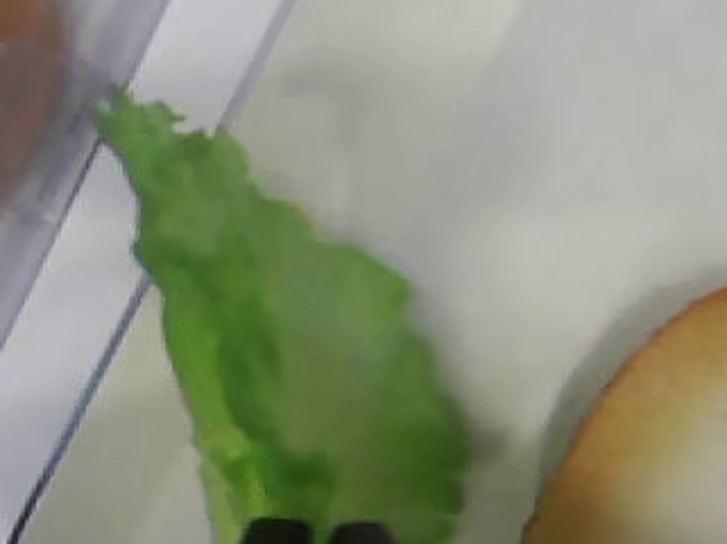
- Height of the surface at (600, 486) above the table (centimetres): 1.7
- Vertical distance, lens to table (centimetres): 17.6
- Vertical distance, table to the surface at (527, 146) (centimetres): 0.0
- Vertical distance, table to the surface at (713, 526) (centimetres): 1.7
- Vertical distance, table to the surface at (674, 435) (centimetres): 1.7
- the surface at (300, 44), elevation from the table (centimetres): 1.9
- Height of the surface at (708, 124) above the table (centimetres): 0.0
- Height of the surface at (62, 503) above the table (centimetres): 2.1
